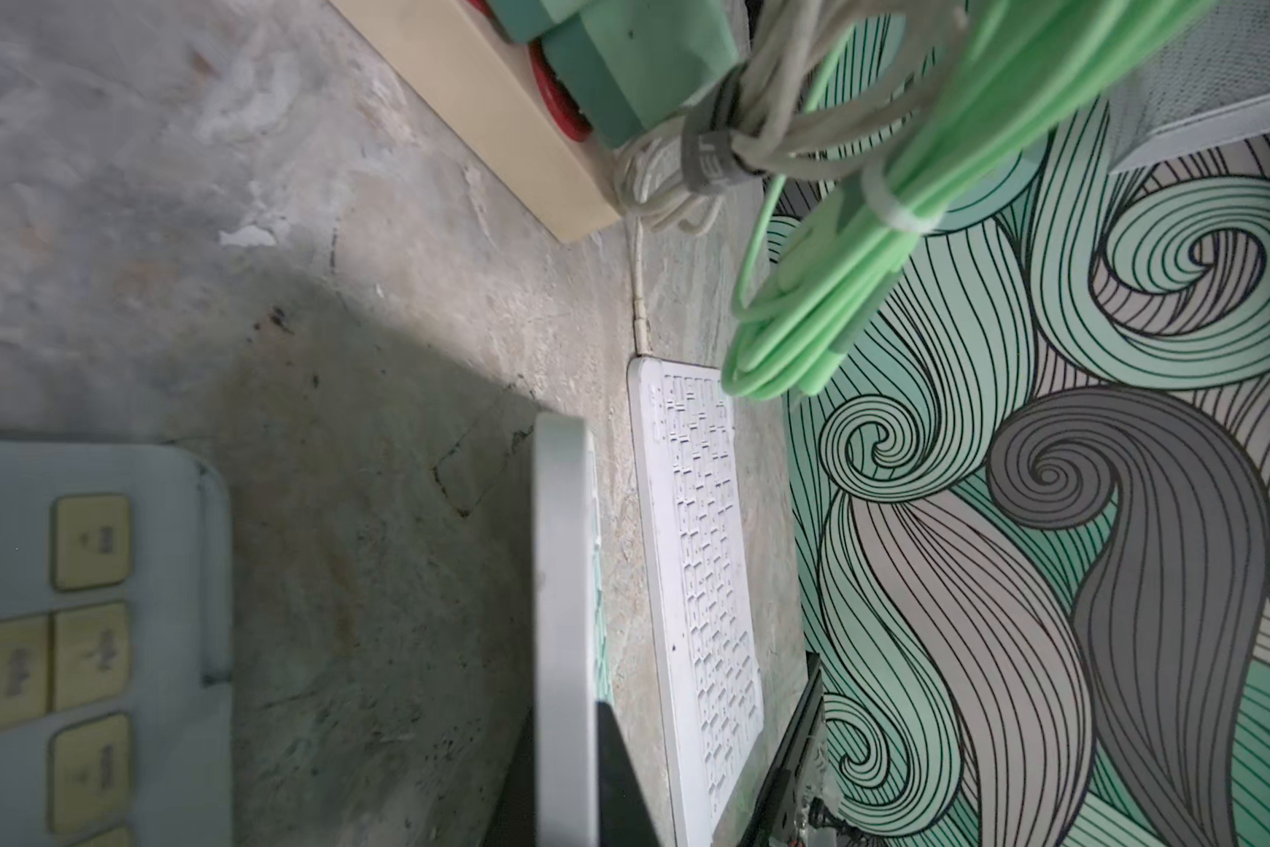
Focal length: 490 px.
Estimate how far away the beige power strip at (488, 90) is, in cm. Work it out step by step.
Actual size ≈ 3.1 cm
Opposite edges: (450, 127), (527, 53)
Apparent size = √((527 − 450)² + (127 − 53)²) = 107 px
Depth = focal length × actual size / apparent size = 490 × 3.1 / 107 = 14.2 cm
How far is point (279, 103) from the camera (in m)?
0.116
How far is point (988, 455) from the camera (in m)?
0.505
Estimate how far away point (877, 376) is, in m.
0.553
